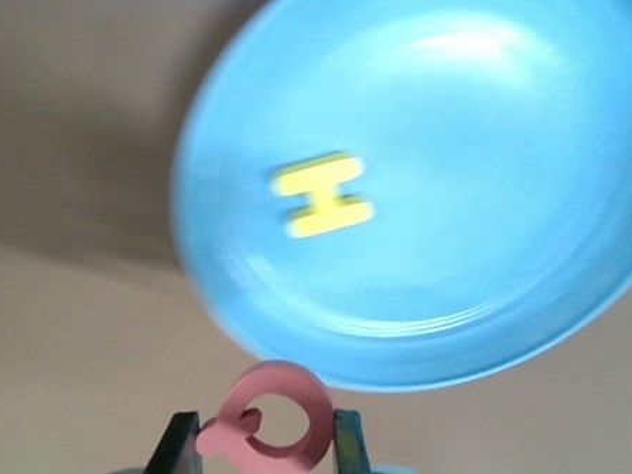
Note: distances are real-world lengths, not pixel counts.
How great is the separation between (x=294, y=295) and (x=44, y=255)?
0.11 meters

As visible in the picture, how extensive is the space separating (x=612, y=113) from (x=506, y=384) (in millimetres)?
159

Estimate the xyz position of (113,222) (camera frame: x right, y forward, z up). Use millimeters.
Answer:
(-81, 218, 6)

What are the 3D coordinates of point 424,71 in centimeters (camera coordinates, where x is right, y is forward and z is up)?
(3.9, 19.7, 5.9)

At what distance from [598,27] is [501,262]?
0.337 feet

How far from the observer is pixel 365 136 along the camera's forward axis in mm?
207

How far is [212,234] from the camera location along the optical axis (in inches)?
8.18

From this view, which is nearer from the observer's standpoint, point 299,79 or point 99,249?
point 299,79

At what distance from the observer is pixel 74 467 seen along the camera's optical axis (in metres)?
0.30

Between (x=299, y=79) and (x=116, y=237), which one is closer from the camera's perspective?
(x=299, y=79)

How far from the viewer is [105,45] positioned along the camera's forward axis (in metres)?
0.18

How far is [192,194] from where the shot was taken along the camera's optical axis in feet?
0.63

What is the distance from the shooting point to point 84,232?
0.717 feet

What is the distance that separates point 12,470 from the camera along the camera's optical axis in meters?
0.30

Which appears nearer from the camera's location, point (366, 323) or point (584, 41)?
point (584, 41)

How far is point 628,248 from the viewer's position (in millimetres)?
236

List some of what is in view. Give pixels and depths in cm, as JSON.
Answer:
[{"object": "blue plate", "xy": [554, 178], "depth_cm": 22.9}]

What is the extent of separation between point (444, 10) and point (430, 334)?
0.476 ft
